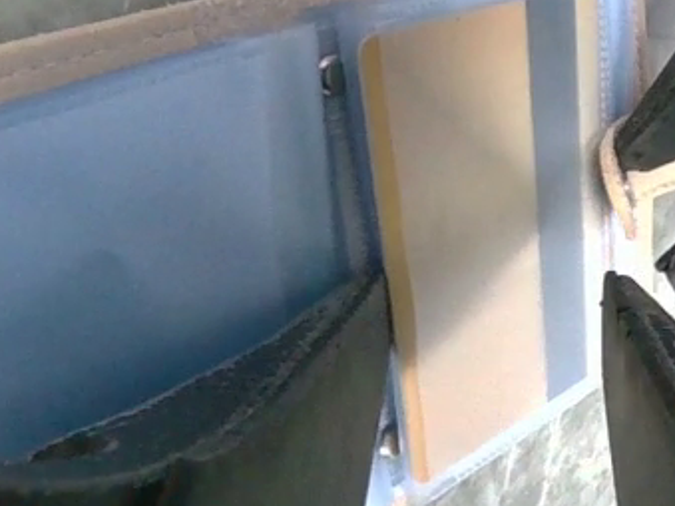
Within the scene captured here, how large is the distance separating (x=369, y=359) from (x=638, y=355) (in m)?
0.048

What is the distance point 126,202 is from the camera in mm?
117

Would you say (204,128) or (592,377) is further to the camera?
(592,377)

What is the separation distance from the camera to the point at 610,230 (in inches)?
7.25

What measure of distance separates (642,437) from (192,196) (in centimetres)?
6.6

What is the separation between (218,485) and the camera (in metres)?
0.075

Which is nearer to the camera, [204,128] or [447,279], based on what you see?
[204,128]

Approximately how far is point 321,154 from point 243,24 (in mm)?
22

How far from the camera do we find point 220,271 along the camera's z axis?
12.7 centimetres

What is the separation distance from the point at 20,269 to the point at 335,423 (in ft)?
0.138

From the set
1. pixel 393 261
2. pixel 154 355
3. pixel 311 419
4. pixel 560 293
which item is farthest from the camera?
pixel 560 293

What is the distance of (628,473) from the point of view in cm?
10.5

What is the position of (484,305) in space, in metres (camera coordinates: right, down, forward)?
(0.029, 0.010, 0.166)

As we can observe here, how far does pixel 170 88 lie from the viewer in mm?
116

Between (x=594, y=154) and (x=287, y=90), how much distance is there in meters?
0.076

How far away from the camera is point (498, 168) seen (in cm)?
15.7

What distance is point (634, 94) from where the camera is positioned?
177 mm

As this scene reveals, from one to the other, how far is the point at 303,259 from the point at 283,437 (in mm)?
47

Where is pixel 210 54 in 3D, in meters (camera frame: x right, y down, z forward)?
(-0.017, -0.027, 0.120)

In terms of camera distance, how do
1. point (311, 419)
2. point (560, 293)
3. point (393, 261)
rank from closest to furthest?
point (311, 419) → point (393, 261) → point (560, 293)

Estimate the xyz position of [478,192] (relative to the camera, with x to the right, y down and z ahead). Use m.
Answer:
(0.026, -0.011, 0.155)

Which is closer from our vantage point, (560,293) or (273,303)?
(273,303)

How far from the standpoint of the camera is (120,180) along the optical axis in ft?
0.378
